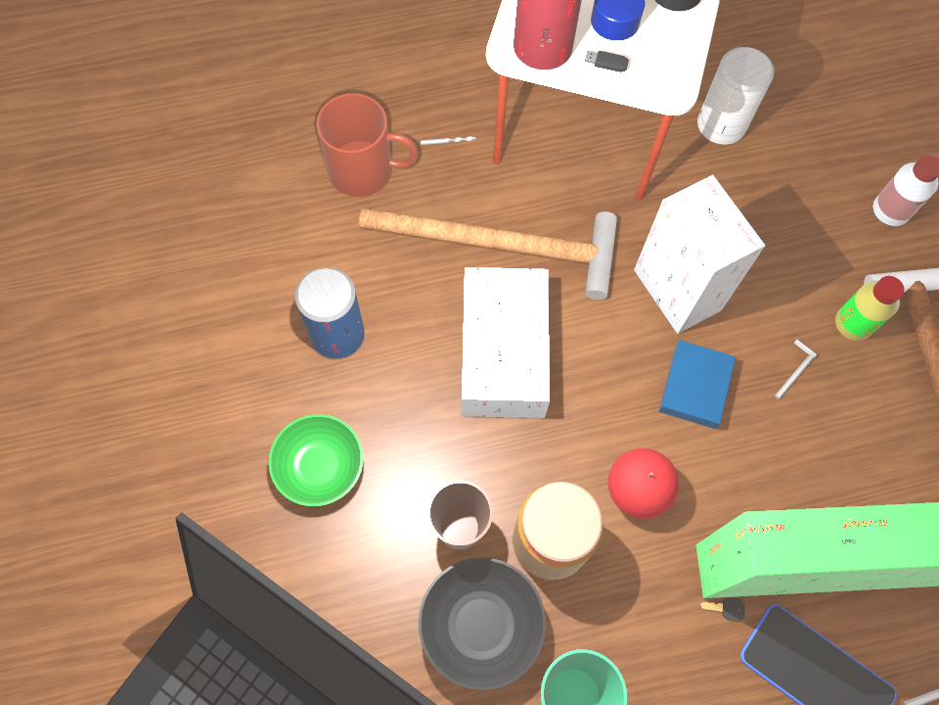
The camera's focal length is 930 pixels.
The z-distance from the camera to the bowl at (481, 624) is 1005 mm.
Subtracting the depth of point (692, 315) from that of point (76, 3) gives 210 mm.
From the viewpoint of this photo, point (42, 220) is 1177 mm away.
In camera coordinates, the bottle at (908, 191) has a depth of 1128 mm.
